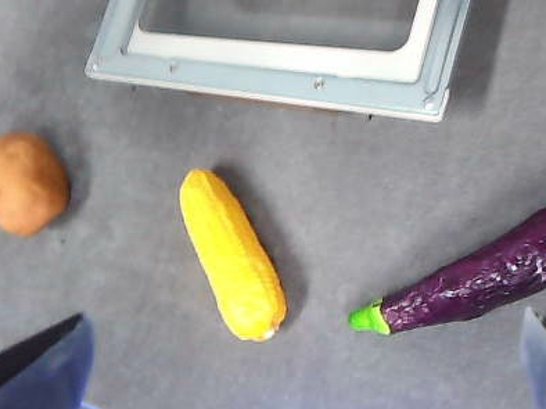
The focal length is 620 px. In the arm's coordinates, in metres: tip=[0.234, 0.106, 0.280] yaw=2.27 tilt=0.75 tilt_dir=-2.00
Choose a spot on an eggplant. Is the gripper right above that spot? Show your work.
Eggplant: at (506, 264)
Where the gripper would land: (479, 378)
Gap right in the image ≈ 0.024 m
Gap up in the image ≈ 0.061 m
Image right, in the arm's axes = (cos(yaw), sin(yaw)) = (cos(2.27), sin(2.27)) = (-0.644, 0.765)
Image up, in the arm's axes = (-sin(yaw), cos(yaw)) = (-0.765, -0.644)
Move = gap right * image right + gap up * image up = 0.024 * (-0.644, 0.765) + 0.061 * (-0.765, -0.644) = (-0.062, -0.021) m
Goal = tip + move = (0.234, 0.106) + (-0.062, -0.021) = (0.172, 0.085) m
Distance to move = sqrt((-0.062)^2 + (-0.021)^2) = 0.065 m
Lined up (within 0.02 m)? 0.065 >= 0.02, so no
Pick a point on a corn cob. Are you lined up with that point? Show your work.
Corn cob: at (232, 254)
Where the gripper would land: (479, 378)
Gap right in the image ≈ -0.151 m
Gap up in the image ≈ 0.079 m
Image right, in the arm's axes = (cos(yaw), sin(yaw)) = (cos(2.27), sin(2.27)) = (-0.644, 0.765)
Image up, in the arm's axes = (-sin(yaw), cos(yaw)) = (-0.765, -0.644)
Move = gap right * image right + gap up * image up = -0.151 * (-0.644, 0.765) + 0.079 * (-0.765, -0.644) = (0.037, -0.166) m
Goal = tip + move = (0.234, 0.106) + (0.037, -0.166) = (0.271, -0.060) m
Distance to move = sqrt(0.037^2 + (-0.166)^2) = 0.170 m
Lined up (within 0.02 m)? 0.170 >= 0.02, so no
